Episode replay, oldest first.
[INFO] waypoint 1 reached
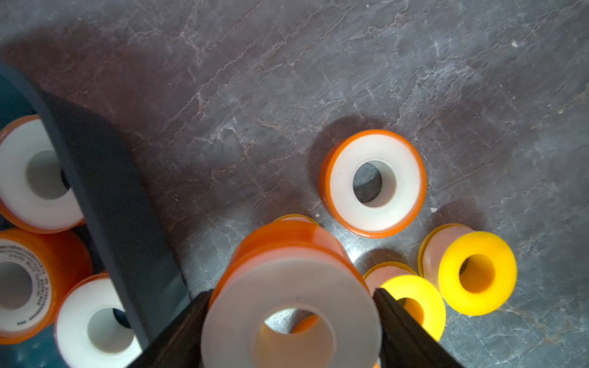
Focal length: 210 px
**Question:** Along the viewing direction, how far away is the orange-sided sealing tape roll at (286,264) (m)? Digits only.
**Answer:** 0.073

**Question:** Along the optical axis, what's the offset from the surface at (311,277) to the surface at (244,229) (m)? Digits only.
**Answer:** 0.093

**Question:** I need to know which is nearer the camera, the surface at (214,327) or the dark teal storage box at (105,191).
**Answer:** surface at (214,327)

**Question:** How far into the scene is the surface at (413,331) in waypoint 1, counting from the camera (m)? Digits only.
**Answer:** 0.068

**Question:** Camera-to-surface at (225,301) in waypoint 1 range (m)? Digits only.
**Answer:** 0.073

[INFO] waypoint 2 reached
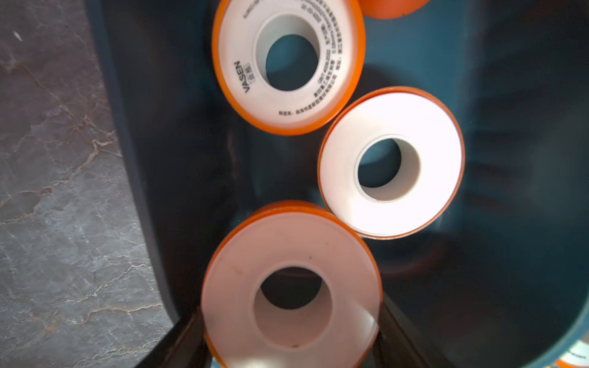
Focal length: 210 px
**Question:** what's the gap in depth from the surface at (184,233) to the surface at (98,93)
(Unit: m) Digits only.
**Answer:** 0.036

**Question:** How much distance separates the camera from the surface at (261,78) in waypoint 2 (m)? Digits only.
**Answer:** 0.100

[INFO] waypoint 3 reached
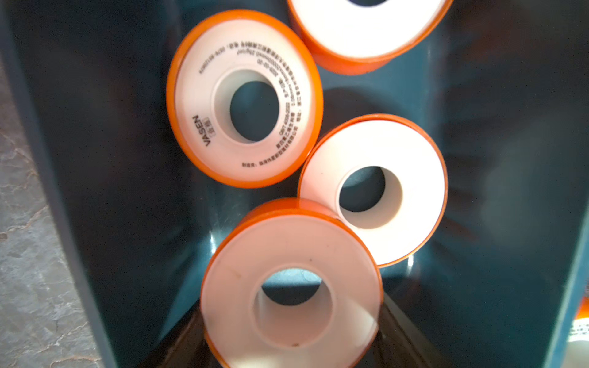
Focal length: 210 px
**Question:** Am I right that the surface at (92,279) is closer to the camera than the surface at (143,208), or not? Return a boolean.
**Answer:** True

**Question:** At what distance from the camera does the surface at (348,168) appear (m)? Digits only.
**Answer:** 0.096

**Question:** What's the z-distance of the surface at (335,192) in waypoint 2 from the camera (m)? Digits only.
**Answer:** 0.106

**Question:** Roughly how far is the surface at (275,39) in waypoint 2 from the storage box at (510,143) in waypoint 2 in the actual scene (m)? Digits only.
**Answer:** 0.120

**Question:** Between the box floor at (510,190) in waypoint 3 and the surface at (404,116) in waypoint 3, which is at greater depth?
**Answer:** surface at (404,116) in waypoint 3

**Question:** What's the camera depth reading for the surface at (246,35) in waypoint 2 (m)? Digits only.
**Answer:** 0.096

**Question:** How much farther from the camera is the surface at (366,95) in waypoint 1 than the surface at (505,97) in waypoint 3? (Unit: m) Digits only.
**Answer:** 0.087

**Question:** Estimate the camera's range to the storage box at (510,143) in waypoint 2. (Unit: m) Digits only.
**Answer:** 0.091

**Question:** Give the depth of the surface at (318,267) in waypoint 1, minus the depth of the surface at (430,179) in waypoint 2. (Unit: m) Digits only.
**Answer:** -0.027

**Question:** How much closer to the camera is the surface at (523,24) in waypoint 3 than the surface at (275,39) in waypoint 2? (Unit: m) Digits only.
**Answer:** 0.039

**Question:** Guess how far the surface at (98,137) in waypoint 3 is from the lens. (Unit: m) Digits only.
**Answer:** 0.075

